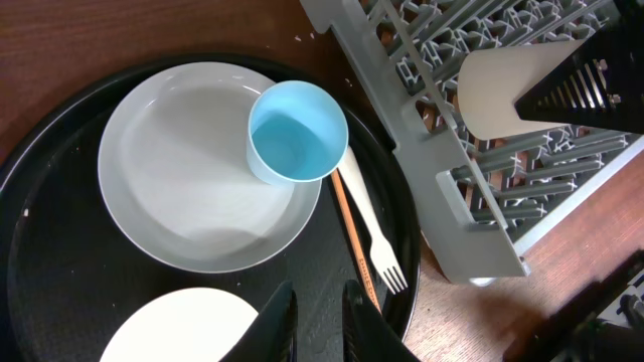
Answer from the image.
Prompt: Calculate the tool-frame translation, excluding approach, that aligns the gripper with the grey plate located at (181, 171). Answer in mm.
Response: 126 millimeters to the left; 48 millimeters down

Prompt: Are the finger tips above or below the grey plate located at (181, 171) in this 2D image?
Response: below

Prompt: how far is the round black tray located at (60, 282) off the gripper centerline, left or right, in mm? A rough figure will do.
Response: 203 millimeters to the left

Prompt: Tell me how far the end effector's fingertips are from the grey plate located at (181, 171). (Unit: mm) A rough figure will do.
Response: about 236 millimeters

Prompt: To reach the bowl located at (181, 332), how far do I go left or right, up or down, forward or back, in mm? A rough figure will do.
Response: 110 millimeters to the left; 145 millimeters down; 104 millimeters forward

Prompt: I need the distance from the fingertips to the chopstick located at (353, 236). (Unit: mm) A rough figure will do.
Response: about 237 millimeters

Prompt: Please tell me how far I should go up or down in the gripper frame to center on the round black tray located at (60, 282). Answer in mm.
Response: 109 millimeters down

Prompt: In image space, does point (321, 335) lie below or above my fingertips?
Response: below

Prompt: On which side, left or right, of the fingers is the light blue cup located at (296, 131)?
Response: left

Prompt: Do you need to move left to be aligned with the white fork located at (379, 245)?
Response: nope

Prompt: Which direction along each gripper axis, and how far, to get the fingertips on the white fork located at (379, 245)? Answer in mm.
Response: 58 millimeters to the right; 133 millimeters down; 200 millimeters forward

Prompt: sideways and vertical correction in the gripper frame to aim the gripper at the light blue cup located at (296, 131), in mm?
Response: 25 millimeters to the left; 22 millimeters down

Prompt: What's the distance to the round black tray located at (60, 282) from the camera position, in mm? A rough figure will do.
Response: about 252 millimeters

